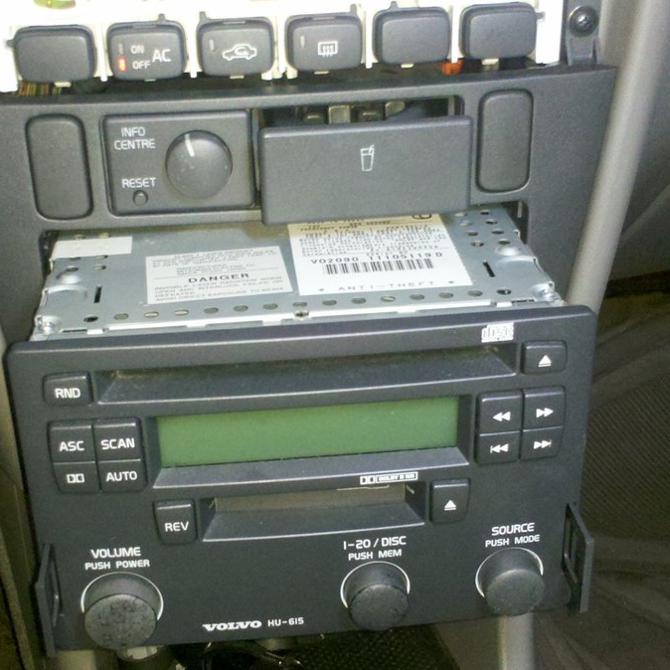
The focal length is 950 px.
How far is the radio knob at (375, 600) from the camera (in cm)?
33.7
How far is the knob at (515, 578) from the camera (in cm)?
33.6
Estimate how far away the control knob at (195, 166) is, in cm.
34.0
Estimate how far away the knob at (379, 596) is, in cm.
33.7
